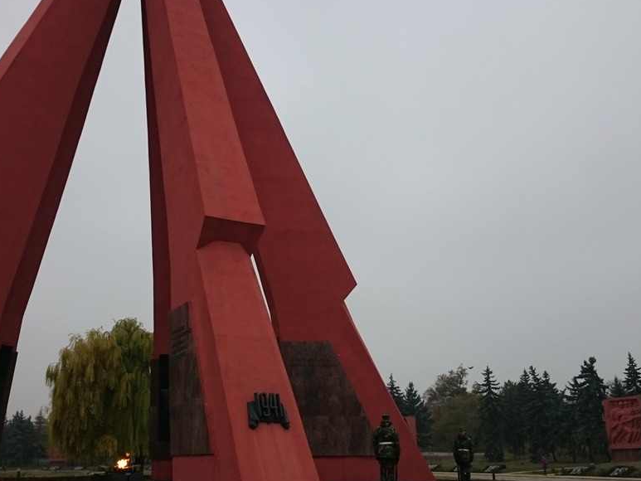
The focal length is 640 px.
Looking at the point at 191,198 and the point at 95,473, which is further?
the point at 95,473

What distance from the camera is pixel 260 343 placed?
9.08 metres

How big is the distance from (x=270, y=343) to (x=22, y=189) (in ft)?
21.7

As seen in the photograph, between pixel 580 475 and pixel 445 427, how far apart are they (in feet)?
94.7

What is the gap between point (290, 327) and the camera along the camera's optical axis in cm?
1278

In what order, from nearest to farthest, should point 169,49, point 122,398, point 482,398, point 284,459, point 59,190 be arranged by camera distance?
point 284,459 → point 169,49 → point 59,190 → point 122,398 → point 482,398

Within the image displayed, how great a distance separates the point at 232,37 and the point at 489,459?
40.8m

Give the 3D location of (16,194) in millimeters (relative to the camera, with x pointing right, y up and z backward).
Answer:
(-5928, 894, -12391)

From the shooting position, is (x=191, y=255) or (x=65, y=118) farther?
(x=65, y=118)

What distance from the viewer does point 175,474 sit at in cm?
973

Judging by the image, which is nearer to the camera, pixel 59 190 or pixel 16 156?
pixel 16 156

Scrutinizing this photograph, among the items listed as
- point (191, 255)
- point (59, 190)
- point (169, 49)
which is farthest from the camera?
point (59, 190)

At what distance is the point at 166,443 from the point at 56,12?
9.65 m

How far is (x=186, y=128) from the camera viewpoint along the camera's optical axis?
10.7 m

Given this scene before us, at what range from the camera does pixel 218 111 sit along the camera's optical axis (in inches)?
448

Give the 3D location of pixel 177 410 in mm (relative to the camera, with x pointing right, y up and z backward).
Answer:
(-2219, -2633, -9818)

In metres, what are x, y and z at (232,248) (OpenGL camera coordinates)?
(-1.38, -0.13, -10.02)

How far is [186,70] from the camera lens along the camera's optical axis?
1161cm

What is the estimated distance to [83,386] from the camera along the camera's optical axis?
20544 millimetres

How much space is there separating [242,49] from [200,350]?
829 cm

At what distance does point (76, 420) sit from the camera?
20310 mm

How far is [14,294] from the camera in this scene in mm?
13538

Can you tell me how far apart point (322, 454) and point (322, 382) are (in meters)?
1.32
